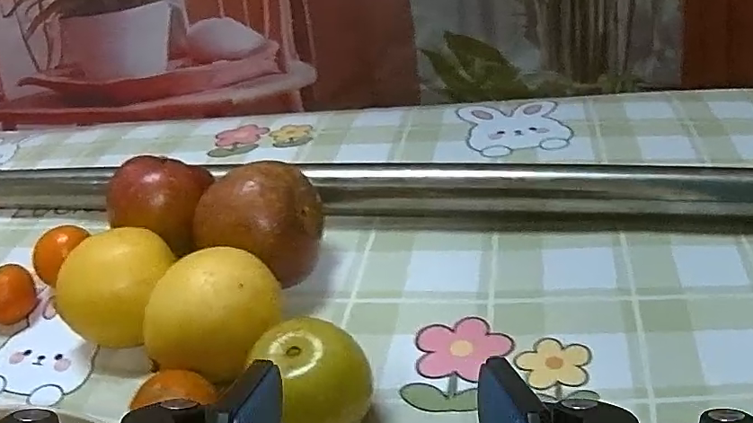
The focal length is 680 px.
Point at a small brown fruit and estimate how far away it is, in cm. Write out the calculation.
Position in the image: (263, 210)
Opposite edges: (206, 189), (320, 239)
Size in the image = sqrt((320 - 206)**2 + (239 - 189)**2) = 124 px
Actual size ~ 5.9 cm
Depth = focal length * actual size / size in the image = 680 * 5.9 / 124 = 32.4 cm
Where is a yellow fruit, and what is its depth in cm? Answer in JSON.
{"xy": [108, 276], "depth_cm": 28.4}
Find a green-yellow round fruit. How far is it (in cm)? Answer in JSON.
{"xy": [328, 384], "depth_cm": 22.8}
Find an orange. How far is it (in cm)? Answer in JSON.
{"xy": [178, 376], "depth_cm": 24.5}
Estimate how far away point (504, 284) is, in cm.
31.3
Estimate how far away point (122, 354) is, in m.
0.30
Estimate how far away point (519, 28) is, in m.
0.66
